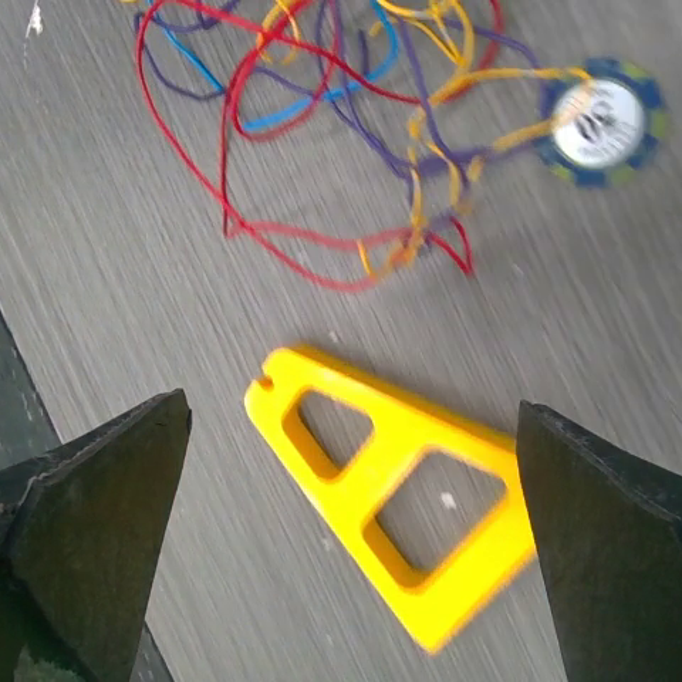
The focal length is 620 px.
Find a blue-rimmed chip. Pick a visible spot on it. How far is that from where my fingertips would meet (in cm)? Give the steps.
Where the fingertips would meet: pixel (349, 412), depth ~ 14.9 cm
Blue-rimmed chip: pixel (594, 149), depth ~ 20.1 cm
Ahead = object depth - fingertip depth = 20.1 - 14.9 = 5.2 cm
Right of the fingertips ~ 8.0 cm
Down from the fingertips ~ -8.0 cm
Total distance = sqrt(ahead**2 + right**2 + down**2) = sqrt(5.2**2 + 8.0**2 + (-8.0)**2) = 12.5 cm
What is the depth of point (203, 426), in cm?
28.6
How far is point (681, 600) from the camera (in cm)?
7.4
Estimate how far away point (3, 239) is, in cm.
30.9
